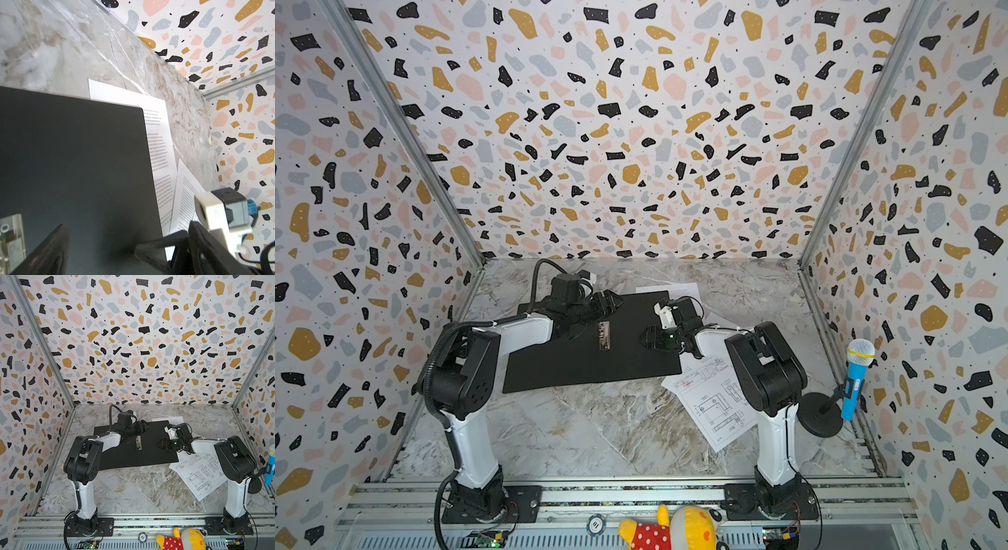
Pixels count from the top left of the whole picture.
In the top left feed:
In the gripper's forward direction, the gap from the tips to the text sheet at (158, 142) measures 0.219 m.
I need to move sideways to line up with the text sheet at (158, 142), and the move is 0.061 m to the right.
